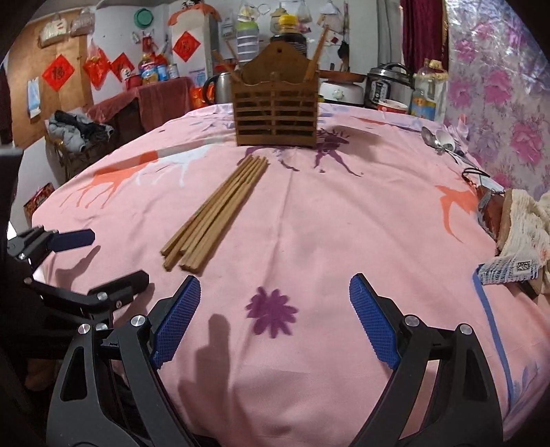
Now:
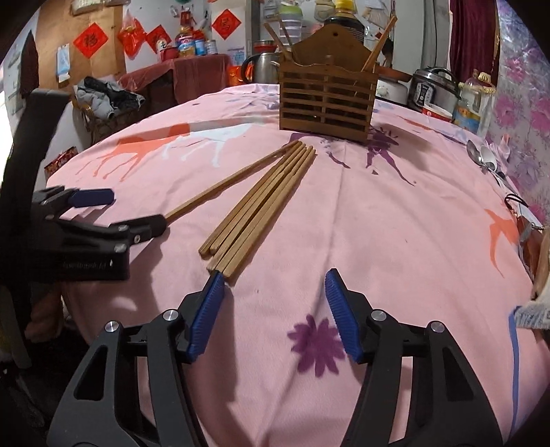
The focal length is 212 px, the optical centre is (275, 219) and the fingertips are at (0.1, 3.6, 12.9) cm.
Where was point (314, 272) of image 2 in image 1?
[266, 256]
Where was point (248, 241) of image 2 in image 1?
[209, 241]
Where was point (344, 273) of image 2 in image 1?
[292, 256]
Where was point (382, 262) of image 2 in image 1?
[327, 243]
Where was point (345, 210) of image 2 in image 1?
[292, 206]
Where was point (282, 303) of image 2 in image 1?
[240, 283]
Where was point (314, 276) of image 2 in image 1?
[265, 259]
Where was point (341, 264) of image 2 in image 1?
[289, 248]
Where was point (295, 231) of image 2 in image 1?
[249, 229]
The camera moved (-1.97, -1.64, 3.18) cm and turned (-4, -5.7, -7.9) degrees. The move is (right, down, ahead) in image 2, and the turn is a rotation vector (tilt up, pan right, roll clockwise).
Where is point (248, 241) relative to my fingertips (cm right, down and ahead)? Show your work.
Same point in image 1: (209, 241)
Lens distortion: small
Corrected for the turn = (209, 241) rotated by (4, 5.7, 7.9) degrees = (230, 218)
Shift in y = 218 − 241 = -23 px
Pixels from centre = 218 − 219 = -1 px
Depth = (focal length × move down − pixels from centre × move ahead) ÷ shift = (212 × (-1.64) − (-1) × 3.18) ÷ (-23) = (-347.68 − (-3.18)) ÷ (-23) = -344.5 ÷ (-23) = 15.0 cm
Right of the camera = (x − centre x) × depth ÷ focal length = (248 − 275) × 15.0 ÷ 212 = -1.9 cm
Down from the camera = (y − centre y) × depth ÷ focal length = (241 − 219) × 15.0 ÷ 212 = 1.6 cm
Offset = (right, down, depth) − fingertips = (-1.9, 1.6, 15.0) − (0.1, 3.6, 12.9) = (-2.0, -2.0, 2.1) cm
Would closing now pinch that exact spot? no
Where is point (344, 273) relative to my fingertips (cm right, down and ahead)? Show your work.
Same point in image 1: (292, 256)
Lens distortion: too large to triangulate
Depth ≈ 13.0 cm
Right of the camera ≈ 4.5 cm
Down from the camera ≈ 3.5 cm
Offset = (right, down, depth) − fingertips = (4.5, 3.5, 13.0) − (0.1, 3.6, 12.9) = (4.4, -0.1, 0.1) cm
Would closing now pinch that exact spot? maybe
